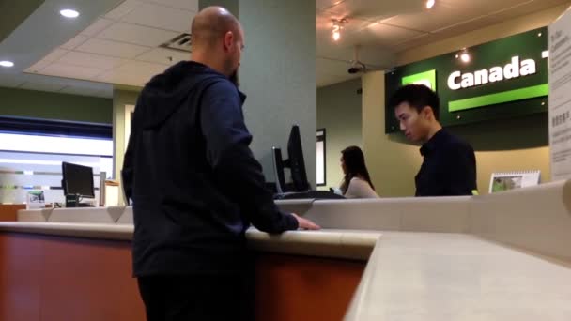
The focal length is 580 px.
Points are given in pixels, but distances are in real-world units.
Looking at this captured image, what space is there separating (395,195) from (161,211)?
4896 mm

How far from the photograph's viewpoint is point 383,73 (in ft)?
20.9

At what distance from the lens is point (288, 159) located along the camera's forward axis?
8.84ft

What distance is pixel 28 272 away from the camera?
2.94 metres

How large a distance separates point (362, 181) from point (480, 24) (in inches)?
84.0

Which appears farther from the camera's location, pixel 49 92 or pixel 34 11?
pixel 49 92

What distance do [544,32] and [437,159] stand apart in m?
3.07

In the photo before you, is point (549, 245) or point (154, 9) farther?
point (154, 9)

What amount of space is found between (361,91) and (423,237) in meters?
6.06

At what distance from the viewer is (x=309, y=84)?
316 centimetres

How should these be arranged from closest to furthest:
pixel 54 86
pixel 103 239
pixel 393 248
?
pixel 393 248
pixel 103 239
pixel 54 86

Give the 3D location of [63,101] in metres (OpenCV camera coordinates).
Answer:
(-3.34, -0.88, 8.68)

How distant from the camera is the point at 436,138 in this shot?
84.8 inches

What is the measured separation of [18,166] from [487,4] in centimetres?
721

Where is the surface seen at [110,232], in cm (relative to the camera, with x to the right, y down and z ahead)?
(-60, 25, 198)

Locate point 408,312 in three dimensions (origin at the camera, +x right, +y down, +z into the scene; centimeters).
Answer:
(7, 9, 33)

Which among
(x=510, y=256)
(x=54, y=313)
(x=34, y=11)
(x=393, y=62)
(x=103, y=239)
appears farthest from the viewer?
(x=393, y=62)

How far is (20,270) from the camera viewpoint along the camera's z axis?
3.05m

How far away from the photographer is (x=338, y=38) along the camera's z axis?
5.49 meters

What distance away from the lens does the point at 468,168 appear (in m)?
2.05

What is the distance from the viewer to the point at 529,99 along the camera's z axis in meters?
4.61

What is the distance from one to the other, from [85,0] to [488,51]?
332cm

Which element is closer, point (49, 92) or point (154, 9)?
point (154, 9)
